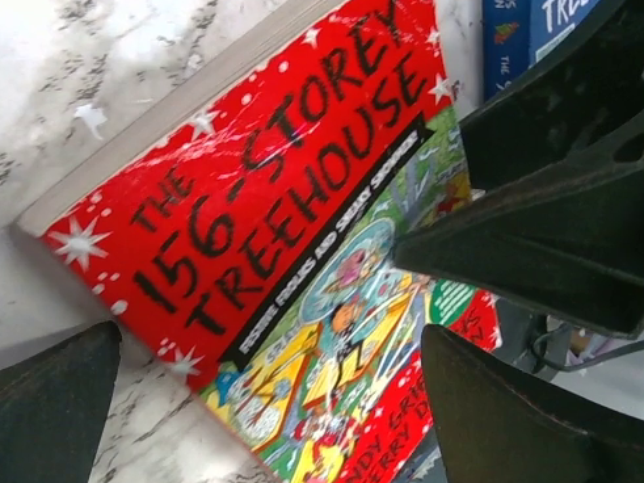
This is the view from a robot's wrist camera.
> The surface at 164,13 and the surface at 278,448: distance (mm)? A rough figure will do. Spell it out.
One hundred forty-five millimetres
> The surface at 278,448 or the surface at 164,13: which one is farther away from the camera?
The surface at 278,448
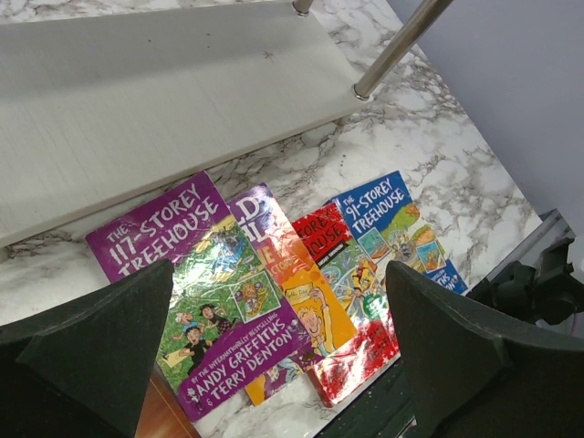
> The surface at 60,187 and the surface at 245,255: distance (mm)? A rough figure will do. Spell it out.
One hundred seventy millimetres
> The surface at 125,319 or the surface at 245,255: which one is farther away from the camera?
The surface at 245,255
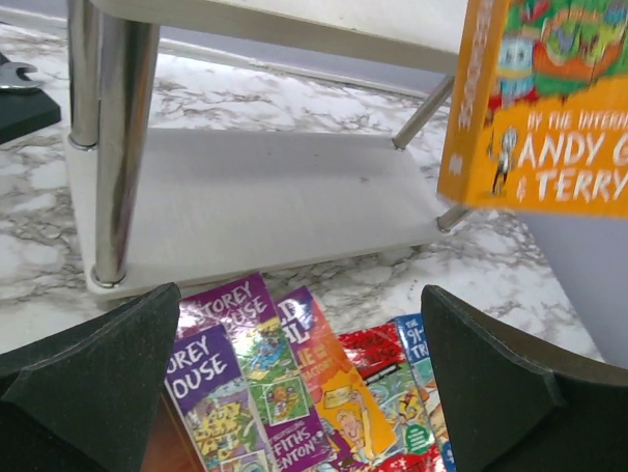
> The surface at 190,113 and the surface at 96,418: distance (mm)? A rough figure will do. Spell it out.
Five hundred seventy-nine millimetres
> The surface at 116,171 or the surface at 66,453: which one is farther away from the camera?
The surface at 116,171
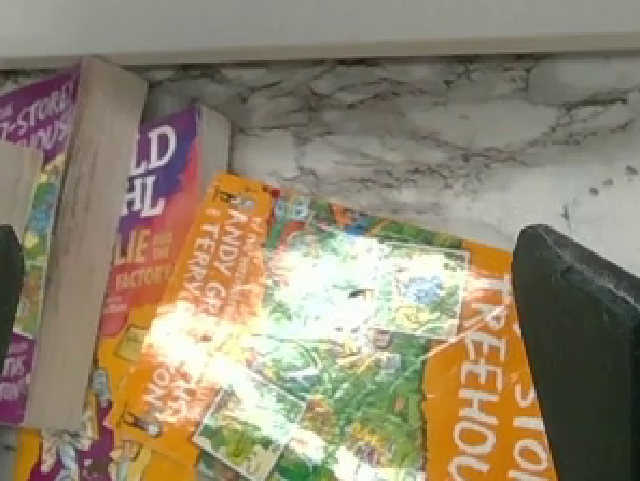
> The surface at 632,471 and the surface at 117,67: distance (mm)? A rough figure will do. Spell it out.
Four hundred twenty-two millimetres
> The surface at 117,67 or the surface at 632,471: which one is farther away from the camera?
The surface at 117,67
